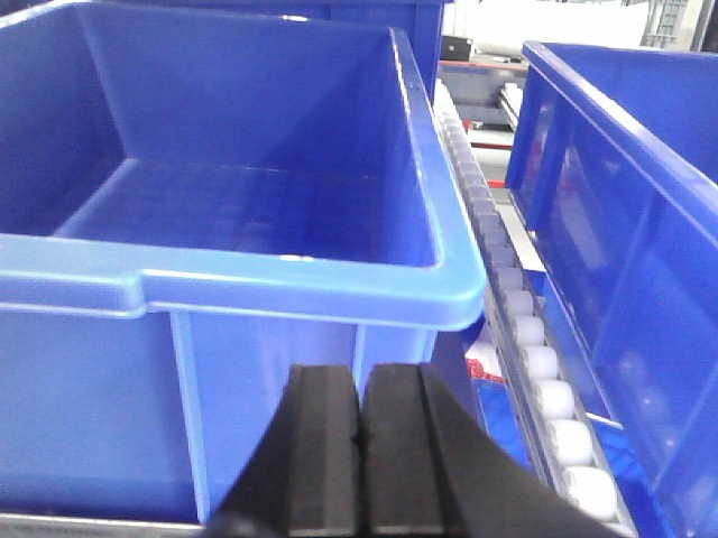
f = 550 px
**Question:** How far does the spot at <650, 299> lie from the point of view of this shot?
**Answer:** 336 millimeters

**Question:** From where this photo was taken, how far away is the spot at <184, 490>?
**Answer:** 265 millimeters

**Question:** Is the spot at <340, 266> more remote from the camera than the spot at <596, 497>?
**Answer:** no

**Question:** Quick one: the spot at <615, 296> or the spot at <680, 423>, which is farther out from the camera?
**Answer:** the spot at <615, 296>

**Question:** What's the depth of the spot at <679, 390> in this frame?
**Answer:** 304 millimeters

